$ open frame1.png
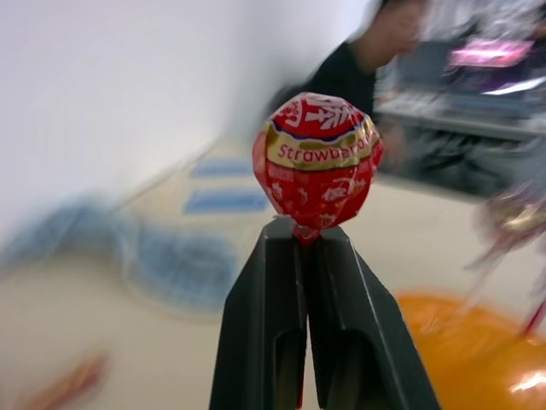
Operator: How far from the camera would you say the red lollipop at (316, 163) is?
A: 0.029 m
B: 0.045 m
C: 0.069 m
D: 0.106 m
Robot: C
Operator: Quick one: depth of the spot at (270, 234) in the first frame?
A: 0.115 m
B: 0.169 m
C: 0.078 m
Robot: C
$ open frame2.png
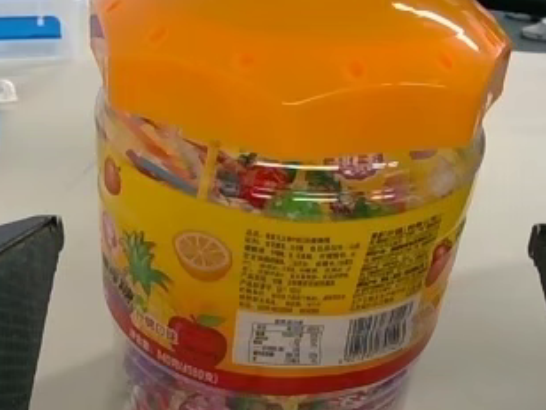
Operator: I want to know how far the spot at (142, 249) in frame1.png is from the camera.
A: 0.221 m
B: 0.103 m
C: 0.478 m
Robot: C
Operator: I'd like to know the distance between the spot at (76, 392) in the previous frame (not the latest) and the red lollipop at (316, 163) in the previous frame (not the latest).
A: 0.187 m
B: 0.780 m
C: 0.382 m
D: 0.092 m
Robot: C
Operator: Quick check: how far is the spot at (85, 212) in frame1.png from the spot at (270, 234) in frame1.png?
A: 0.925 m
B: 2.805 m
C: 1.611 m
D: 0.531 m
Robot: D
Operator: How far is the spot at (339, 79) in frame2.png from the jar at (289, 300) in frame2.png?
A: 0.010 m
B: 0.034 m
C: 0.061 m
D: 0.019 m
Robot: C
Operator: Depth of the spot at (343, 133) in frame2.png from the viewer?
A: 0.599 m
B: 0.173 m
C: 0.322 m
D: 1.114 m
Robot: B
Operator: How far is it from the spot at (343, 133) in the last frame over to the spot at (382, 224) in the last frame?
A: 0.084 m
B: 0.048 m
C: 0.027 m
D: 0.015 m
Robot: C
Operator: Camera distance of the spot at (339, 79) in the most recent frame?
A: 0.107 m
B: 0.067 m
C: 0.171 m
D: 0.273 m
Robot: C
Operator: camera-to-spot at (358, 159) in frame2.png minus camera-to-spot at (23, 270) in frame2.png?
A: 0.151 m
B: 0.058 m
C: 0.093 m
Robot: C
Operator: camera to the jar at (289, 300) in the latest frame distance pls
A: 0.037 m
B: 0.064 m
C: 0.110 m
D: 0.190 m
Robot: D
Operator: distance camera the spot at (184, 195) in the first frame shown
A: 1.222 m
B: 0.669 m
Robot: B
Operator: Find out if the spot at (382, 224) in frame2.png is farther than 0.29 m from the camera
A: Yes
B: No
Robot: B
